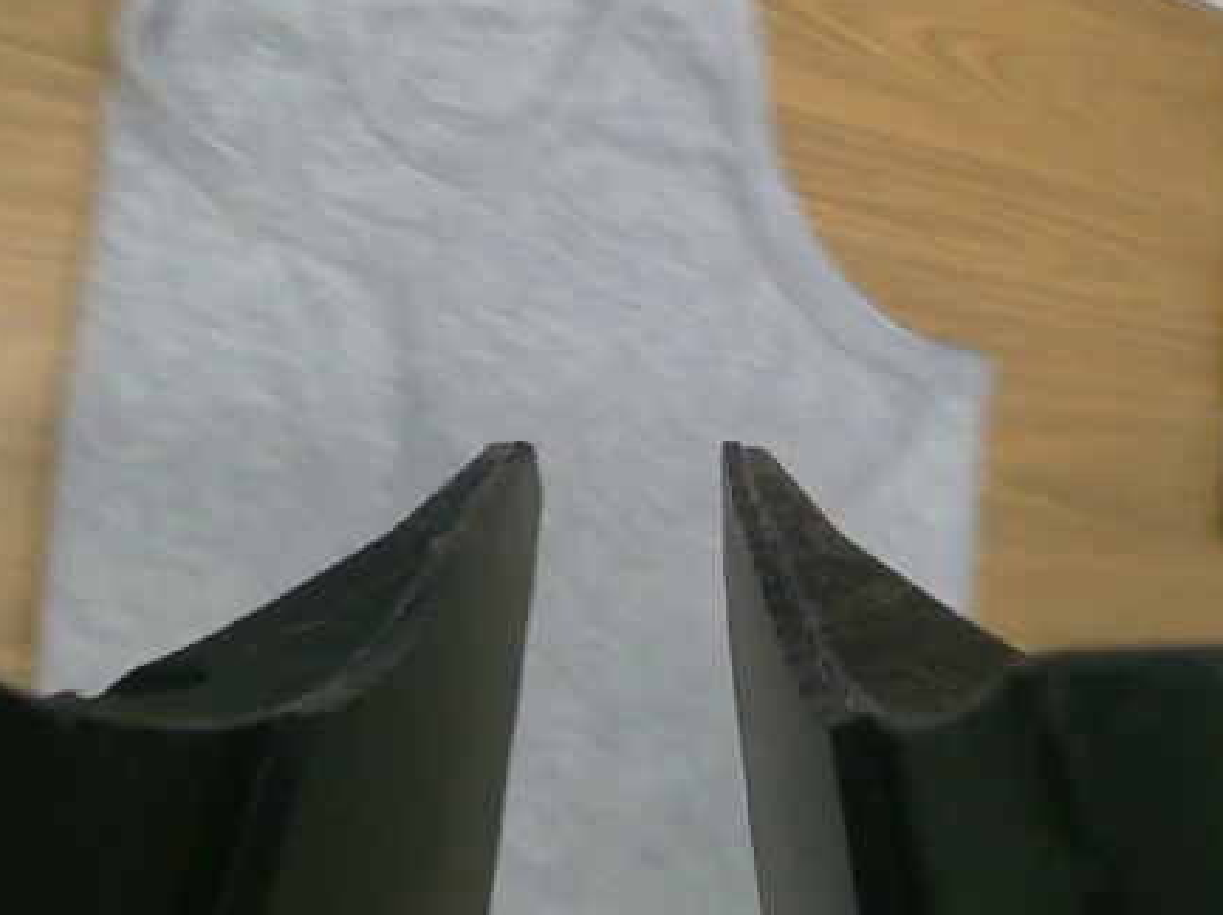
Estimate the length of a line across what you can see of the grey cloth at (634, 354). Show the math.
True span ~ 31.8 cm
Opposite edges: (87, 281), (982, 401)
Span in the image = sqrt((982 - 87)**2 + (401 - 281)**2) = 903 px
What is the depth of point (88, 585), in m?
0.296
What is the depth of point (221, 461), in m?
0.313
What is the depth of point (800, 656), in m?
0.076
